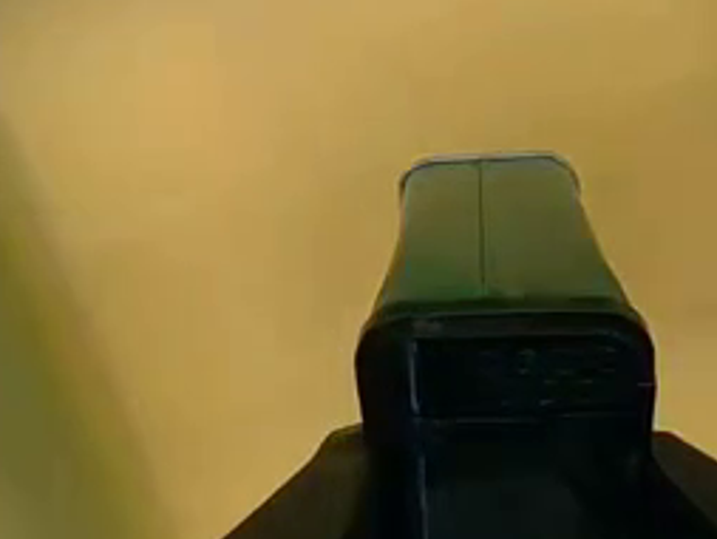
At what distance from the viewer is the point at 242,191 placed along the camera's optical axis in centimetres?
20.7

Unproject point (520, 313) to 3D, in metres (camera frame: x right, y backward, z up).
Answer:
(0.016, -0.091, -0.004)

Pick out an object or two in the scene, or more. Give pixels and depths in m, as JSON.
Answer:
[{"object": "dark green tin", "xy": [497, 415], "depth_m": 0.091}]

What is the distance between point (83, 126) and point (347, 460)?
5.39 inches

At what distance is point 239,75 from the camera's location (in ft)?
0.654

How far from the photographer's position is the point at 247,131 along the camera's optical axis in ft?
0.664

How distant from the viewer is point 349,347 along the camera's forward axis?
0.213 m

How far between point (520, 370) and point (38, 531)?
0.146 metres

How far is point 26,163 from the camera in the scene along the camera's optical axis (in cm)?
21.0

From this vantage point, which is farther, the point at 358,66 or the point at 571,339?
the point at 358,66

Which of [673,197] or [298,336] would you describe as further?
[298,336]

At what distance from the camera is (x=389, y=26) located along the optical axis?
0.192 m

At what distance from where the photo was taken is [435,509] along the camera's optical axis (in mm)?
93

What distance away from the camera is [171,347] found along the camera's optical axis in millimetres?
219

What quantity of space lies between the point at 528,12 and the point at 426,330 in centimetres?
11.6

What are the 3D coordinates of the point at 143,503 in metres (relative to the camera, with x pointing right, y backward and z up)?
(-0.053, -0.227, -0.058)

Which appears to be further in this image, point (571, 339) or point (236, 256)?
point (236, 256)

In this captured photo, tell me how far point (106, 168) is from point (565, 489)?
148mm
